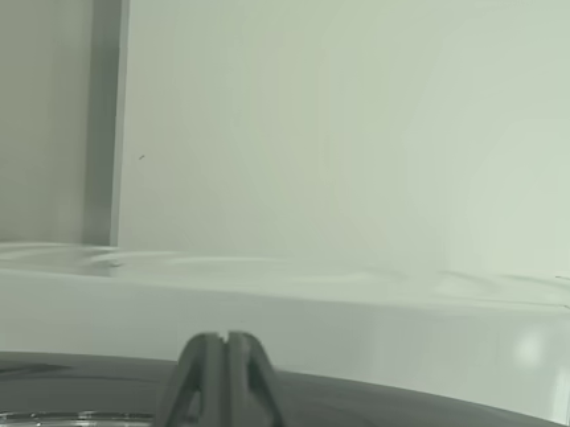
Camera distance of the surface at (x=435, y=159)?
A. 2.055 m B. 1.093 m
B
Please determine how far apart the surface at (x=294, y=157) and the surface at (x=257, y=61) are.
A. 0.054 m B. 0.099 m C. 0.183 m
C
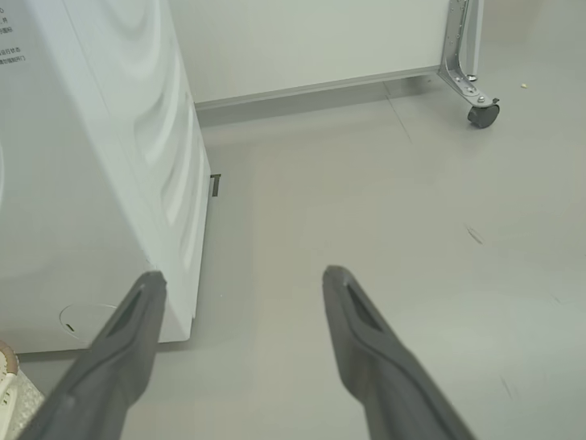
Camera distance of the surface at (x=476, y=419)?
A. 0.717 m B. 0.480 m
B
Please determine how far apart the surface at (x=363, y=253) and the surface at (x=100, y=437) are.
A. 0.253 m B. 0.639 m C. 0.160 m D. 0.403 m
B
